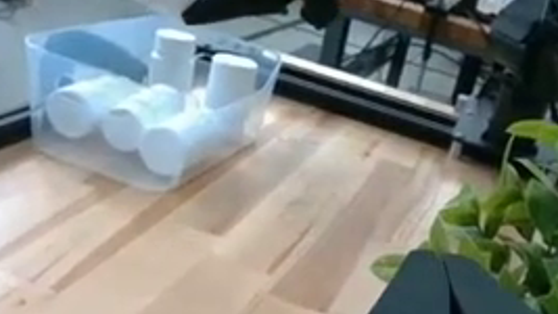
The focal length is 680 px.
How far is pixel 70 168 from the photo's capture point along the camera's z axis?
54.7 cm

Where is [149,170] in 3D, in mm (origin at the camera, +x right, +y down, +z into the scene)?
(-96, 11, 539)

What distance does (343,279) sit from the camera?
47.1 centimetres

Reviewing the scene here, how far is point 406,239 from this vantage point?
0.541 m

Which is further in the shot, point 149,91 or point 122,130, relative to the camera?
point 149,91

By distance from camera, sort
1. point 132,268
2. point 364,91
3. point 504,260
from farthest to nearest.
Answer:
point 364,91 → point 132,268 → point 504,260

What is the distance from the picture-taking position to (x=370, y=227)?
551 mm

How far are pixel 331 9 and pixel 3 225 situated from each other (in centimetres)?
27.4

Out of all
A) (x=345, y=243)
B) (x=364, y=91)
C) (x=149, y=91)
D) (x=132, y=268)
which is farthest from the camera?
(x=364, y=91)

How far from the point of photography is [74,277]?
1.380 ft

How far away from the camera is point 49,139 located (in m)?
0.558

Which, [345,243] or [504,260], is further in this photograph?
[345,243]

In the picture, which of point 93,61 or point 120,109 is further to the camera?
point 93,61

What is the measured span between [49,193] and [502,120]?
46.0cm

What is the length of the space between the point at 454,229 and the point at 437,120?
50.0 centimetres

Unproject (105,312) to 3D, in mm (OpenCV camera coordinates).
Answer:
(-95, 87, 397)

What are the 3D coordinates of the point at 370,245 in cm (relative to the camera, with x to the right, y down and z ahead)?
(7.3, 6.9, 52.3)

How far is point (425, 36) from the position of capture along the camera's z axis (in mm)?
1874

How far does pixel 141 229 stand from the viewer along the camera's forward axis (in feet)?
1.589

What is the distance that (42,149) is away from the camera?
0.563 meters

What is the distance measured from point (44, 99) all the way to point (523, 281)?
400mm

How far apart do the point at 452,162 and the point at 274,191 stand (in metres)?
0.248

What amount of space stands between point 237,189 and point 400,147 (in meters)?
0.245
